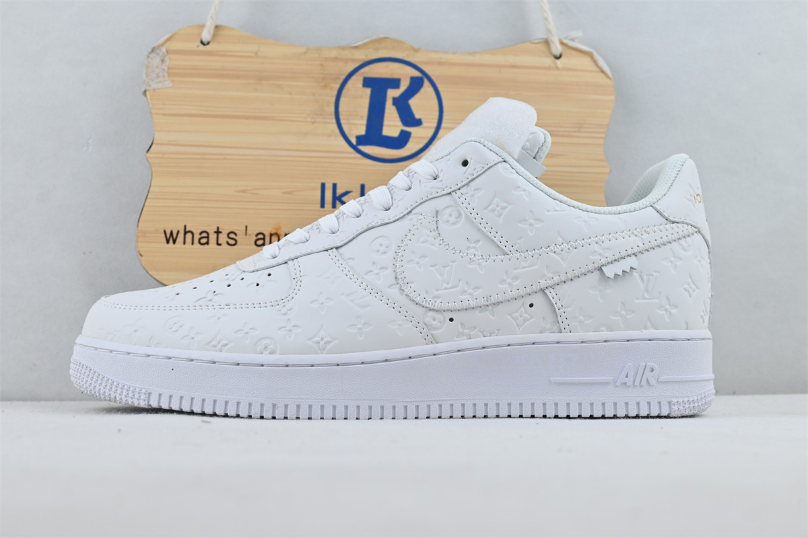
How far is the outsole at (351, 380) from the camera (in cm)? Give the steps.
Opposite edges: (72, 376), (711, 376)
Real size ≈ 30.3 cm
Size in pixels = 711 − 72 = 639 px
Focal length ≈ 1010 px
Depth = focal length × real size ÷ size in pixels = 1010 × 30.3 ÷ 639 = 47.9 cm
